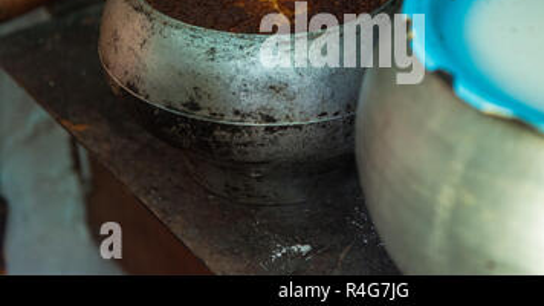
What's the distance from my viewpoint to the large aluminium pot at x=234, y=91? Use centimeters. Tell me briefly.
Somewhere near 99.4 cm.
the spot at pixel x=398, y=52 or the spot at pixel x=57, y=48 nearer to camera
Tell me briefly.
The spot at pixel x=398, y=52 is nearer.
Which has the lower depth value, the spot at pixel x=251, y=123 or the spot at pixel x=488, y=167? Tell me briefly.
I'd say the spot at pixel x=488, y=167.
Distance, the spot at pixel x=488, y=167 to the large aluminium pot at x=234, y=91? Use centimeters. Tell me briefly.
About 26.6 cm apart.
